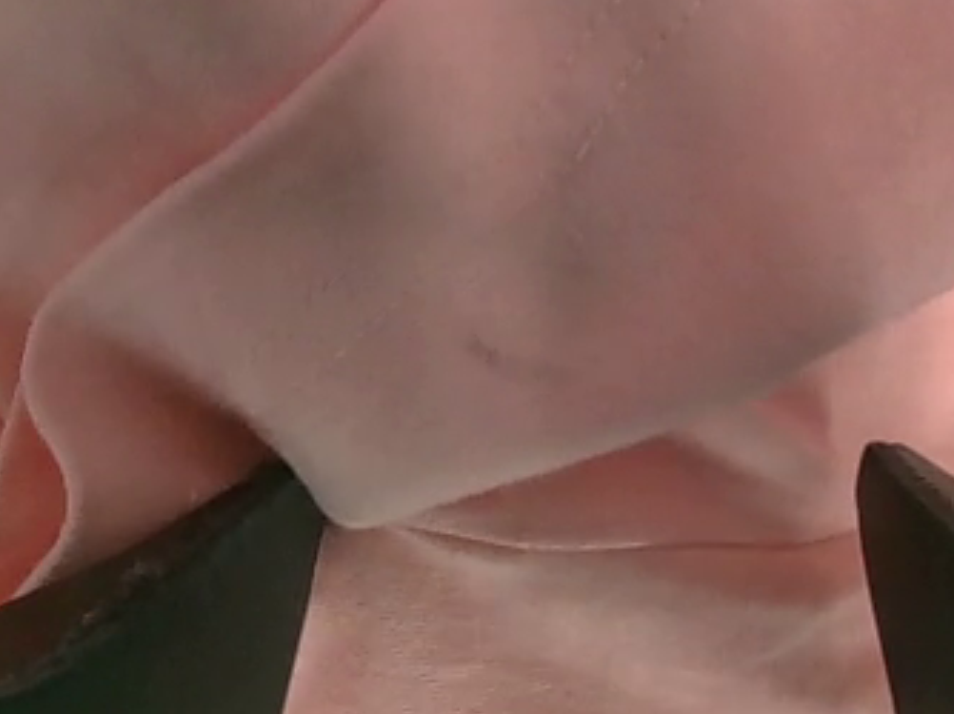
Looking at this frame, how far are the fingertips from the pink cloth at <549, 95>? Answer in cm. Roughly is fine. 5
